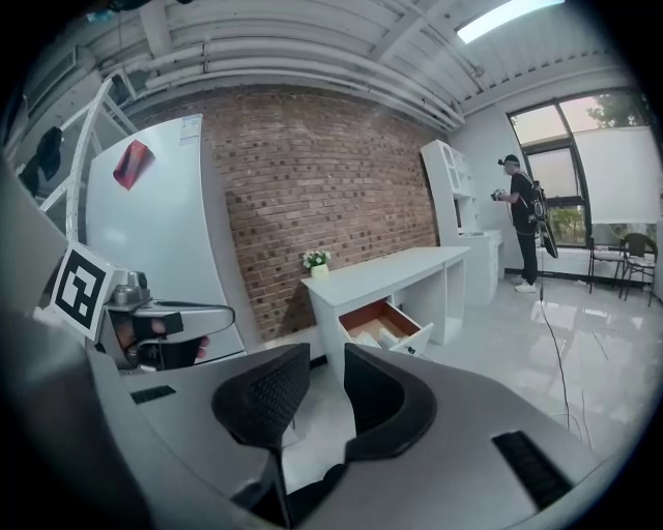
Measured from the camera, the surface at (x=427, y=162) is 151.6 cm away.
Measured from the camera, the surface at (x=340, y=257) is 124.6 cm away.
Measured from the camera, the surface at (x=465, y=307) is 139.3 cm away.
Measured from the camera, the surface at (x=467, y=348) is 90.6 cm away.
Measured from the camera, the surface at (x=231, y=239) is 83.5 cm away.
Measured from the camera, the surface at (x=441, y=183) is 147.2 cm away.
